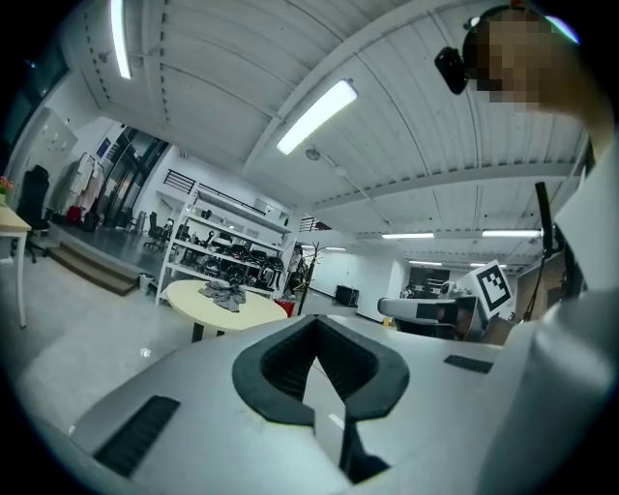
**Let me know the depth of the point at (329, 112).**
roughly 102.2 centimeters

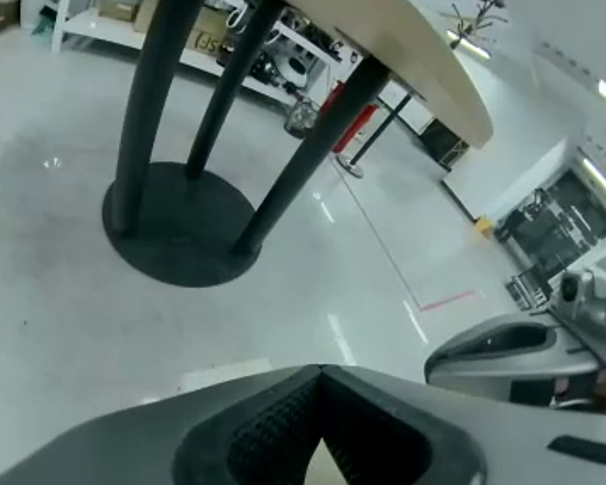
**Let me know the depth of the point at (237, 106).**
roughly 163.9 centimeters

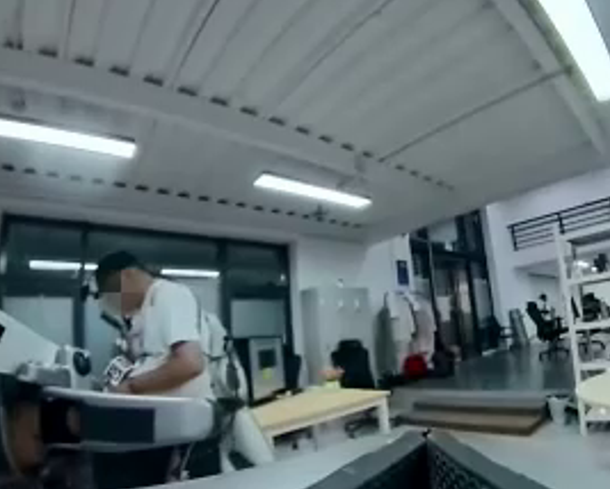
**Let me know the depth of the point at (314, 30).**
roughly 189.1 centimeters

